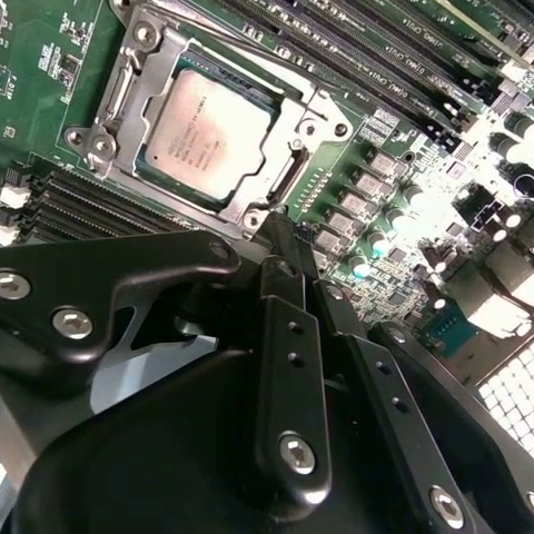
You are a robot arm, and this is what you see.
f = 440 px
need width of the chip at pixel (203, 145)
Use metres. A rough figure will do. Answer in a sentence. For the chip at pixel (203, 145), the width is 0.04 metres.
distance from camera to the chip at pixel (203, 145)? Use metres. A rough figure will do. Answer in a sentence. The range from the camera to the chip at pixel (203, 145) is 0.18 metres.
